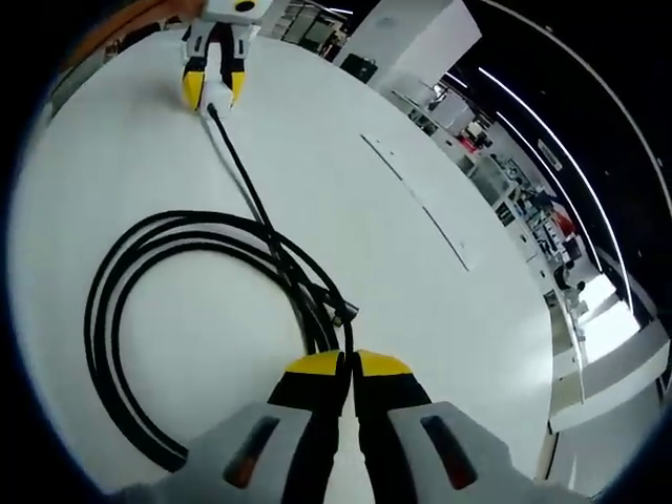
Determine whether the spot at pixel [218, 227] is positioned at a distance of less than 7 centimetres from the camera. Answer in JSON.
Answer:
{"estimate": false}
Next: depth of the spot at pixel [359, 179] minus depth of the spot at pixel [341, 322]. Report lengths in cm. Answer in JSON.
Answer:
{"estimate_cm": 12.7}
Estimate the distance from the camera to the spot at pixel [335, 154]. Report lengths in cm. Answer in JSON.
Answer:
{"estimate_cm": 27.3}
What's the range from the camera to the spot at pixel [488, 379] (cm)? Answer in JSON.
Answer:
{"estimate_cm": 19.7}
For the log: distance between the spot at pixel [185, 251] and the spot at pixel [335, 154] (cm)? Answer in JSON.
Answer:
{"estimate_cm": 22.5}
From where this photo was taken, how far away is the spot at pixel [490, 152] (cm)? Answer in JSON.
Answer:
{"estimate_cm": 508.0}
How far into the scene is the spot at pixel [185, 251], counting from the camera (cm)? Answer in JSON.
Answer:
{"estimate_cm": 11.3}
